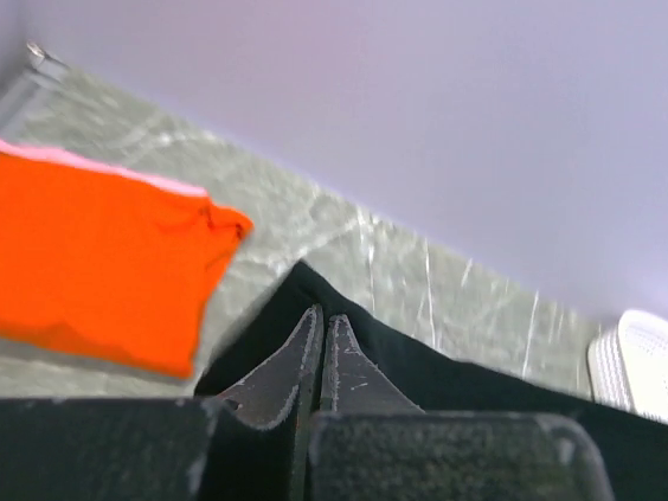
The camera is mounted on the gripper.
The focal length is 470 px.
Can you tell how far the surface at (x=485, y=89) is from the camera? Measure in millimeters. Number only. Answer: 522
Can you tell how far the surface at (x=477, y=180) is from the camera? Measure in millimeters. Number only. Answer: 628
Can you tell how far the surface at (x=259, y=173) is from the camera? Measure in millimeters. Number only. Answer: 638
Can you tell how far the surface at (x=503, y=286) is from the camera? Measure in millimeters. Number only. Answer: 767
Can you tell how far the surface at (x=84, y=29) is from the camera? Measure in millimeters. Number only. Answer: 551
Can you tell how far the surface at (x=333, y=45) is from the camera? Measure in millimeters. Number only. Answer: 514
